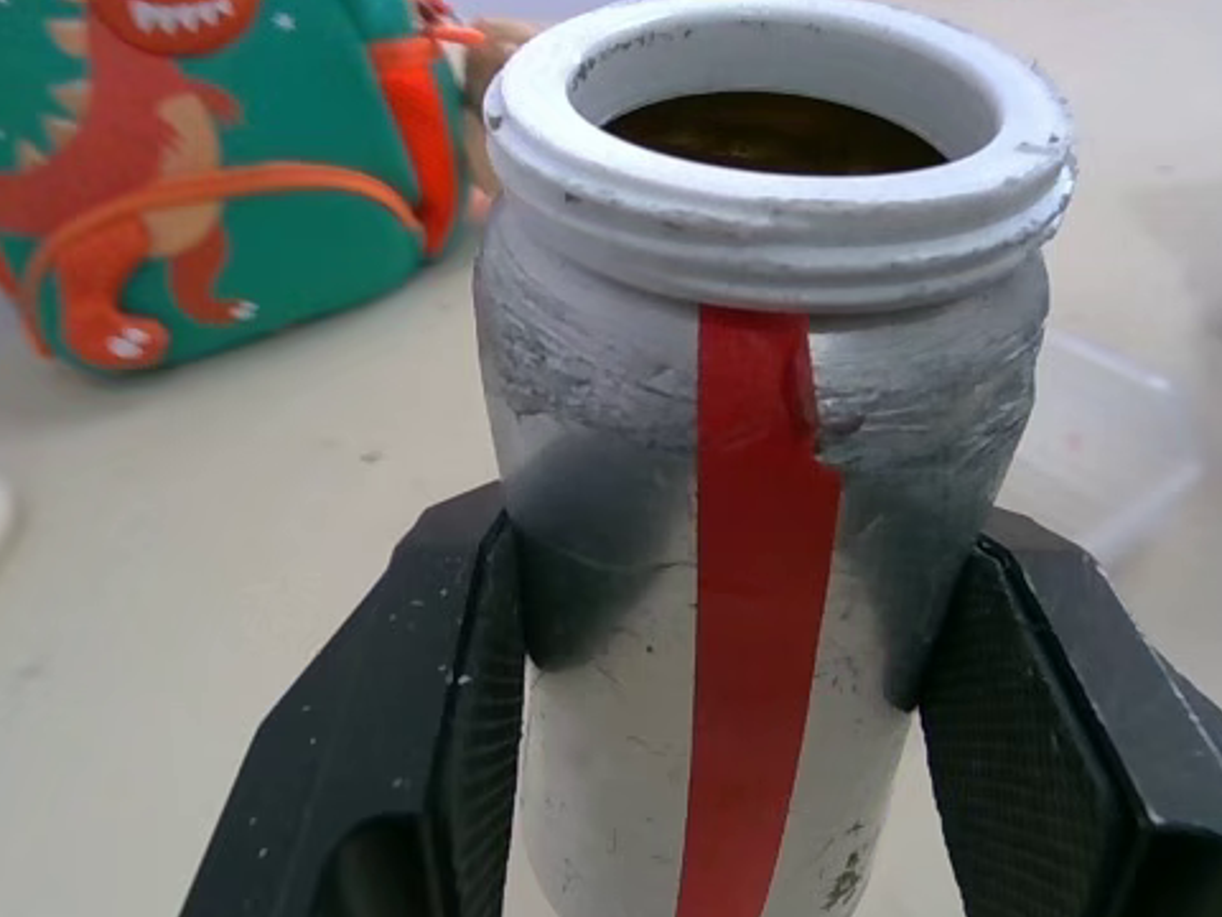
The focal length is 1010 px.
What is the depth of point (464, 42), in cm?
49.5
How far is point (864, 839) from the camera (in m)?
0.102
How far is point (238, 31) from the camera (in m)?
0.468
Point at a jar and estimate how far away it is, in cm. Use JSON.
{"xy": [757, 375], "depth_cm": 6.3}
